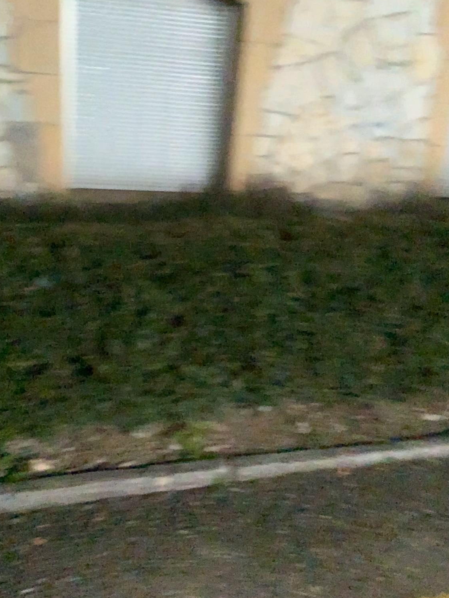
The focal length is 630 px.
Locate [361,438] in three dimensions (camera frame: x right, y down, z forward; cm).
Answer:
(51, 51, 237)

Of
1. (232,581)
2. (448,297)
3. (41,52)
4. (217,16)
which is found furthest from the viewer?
(217,16)

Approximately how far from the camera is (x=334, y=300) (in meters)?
2.10

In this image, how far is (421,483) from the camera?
86.4 inches

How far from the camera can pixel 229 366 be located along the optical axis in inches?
81.2

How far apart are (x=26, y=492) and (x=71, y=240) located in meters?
0.80

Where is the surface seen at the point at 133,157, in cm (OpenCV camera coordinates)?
(-70, -109, 482)

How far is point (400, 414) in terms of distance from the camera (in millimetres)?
2493

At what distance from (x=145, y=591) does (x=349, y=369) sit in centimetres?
94

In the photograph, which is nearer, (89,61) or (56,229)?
(56,229)

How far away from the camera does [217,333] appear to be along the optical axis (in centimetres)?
201

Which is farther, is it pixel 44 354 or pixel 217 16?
pixel 217 16

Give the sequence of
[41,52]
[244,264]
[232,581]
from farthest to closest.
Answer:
[41,52], [244,264], [232,581]

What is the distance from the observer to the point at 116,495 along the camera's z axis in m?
2.01

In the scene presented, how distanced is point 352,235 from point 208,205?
1675 millimetres

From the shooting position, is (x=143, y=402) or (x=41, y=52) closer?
(x=143, y=402)

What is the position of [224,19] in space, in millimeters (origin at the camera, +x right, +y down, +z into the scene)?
(-5, -2109, 4680)

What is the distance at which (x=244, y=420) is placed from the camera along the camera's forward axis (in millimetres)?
2341

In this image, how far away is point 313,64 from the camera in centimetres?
479

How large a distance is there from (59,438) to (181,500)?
17.4 inches

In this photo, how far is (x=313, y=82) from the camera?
4832 mm

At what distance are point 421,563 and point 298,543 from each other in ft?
1.16

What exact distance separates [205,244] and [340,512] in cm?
95
